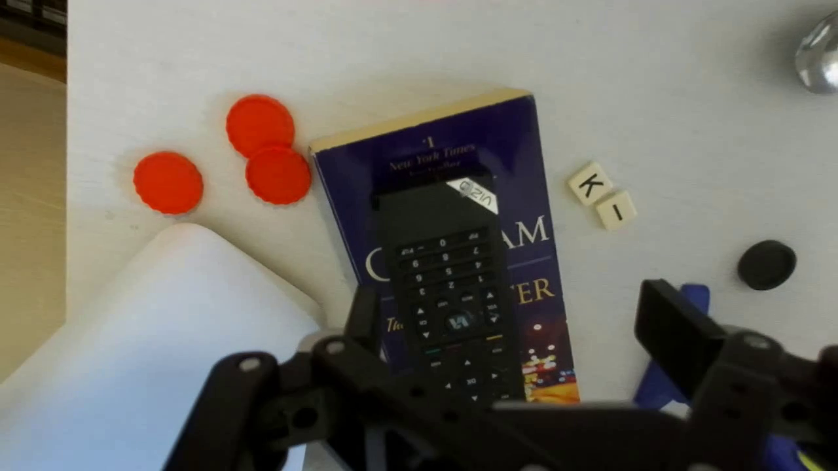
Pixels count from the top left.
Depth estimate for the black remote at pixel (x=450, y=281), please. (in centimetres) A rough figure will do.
About 22 centimetres
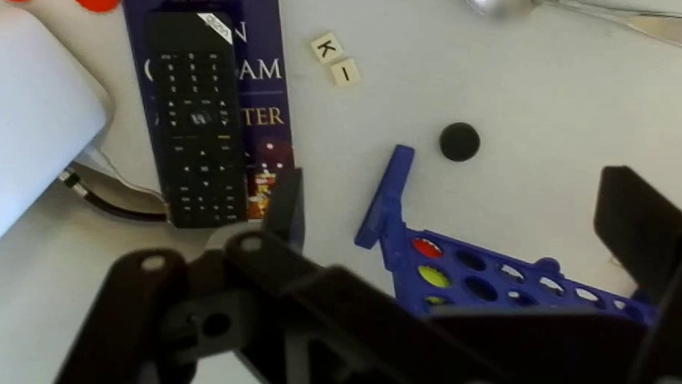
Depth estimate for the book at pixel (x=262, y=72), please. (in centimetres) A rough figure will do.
About 39 centimetres
